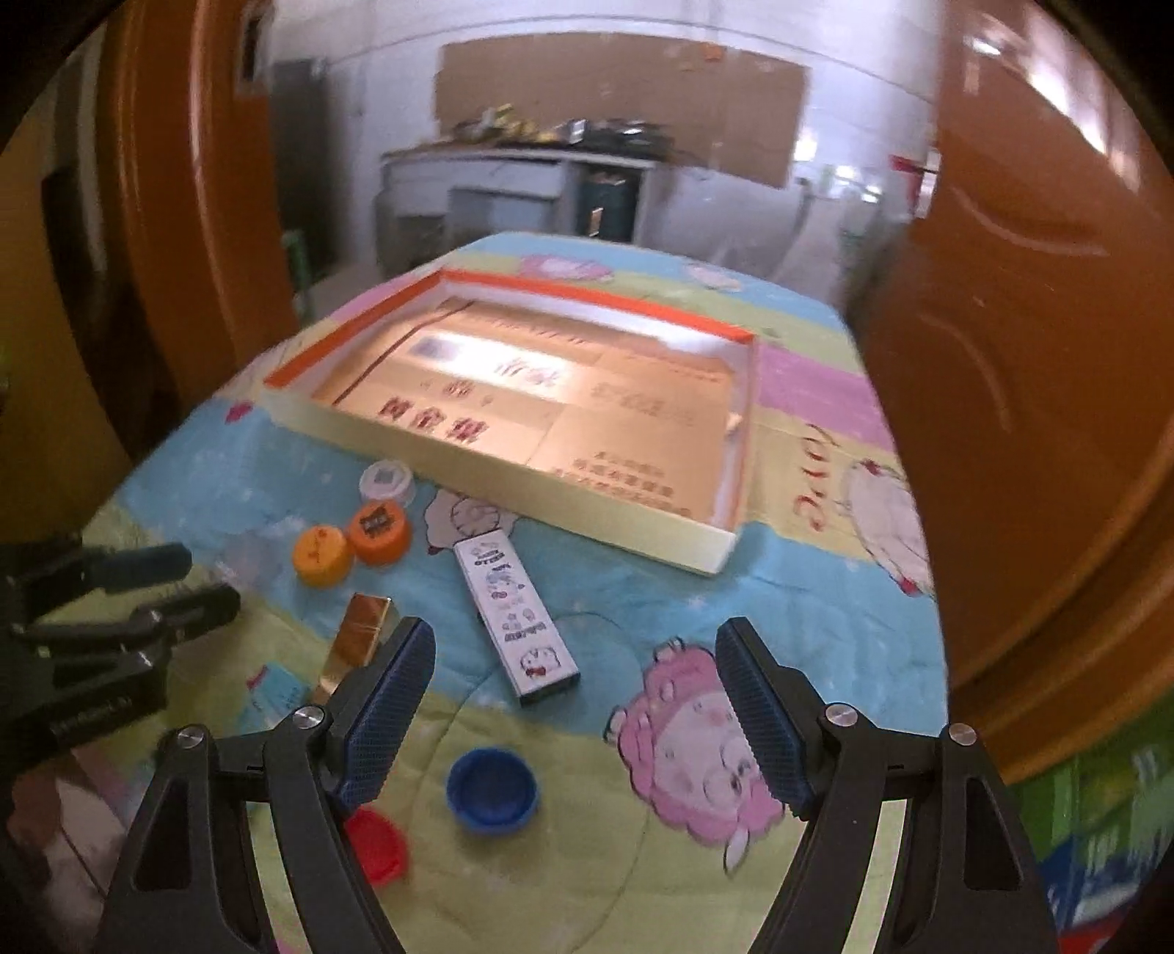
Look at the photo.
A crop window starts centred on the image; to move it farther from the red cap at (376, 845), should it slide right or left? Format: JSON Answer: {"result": "right"}
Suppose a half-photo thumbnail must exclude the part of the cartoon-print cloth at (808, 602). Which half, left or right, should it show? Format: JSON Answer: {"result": "left"}
